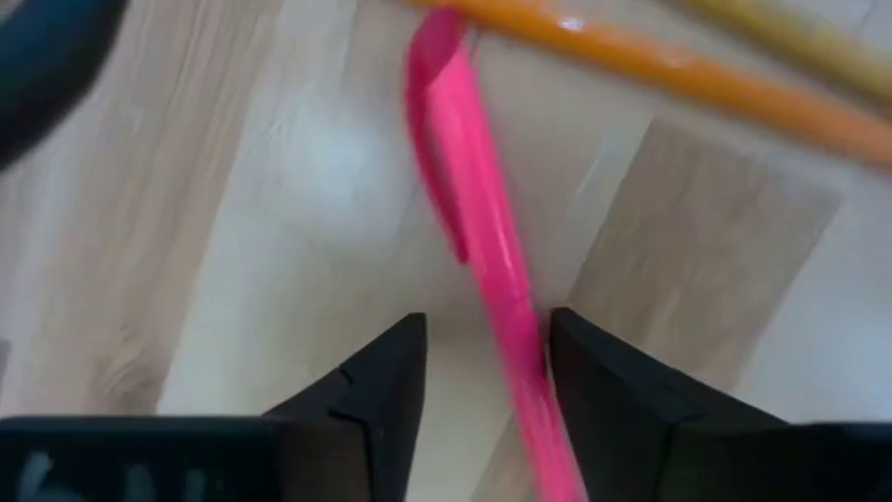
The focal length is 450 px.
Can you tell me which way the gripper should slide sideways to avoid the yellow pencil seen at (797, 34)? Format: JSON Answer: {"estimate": "left"}
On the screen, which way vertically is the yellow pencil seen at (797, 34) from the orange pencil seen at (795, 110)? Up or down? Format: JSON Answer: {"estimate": "up"}
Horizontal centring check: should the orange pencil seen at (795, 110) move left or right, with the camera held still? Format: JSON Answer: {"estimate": "left"}
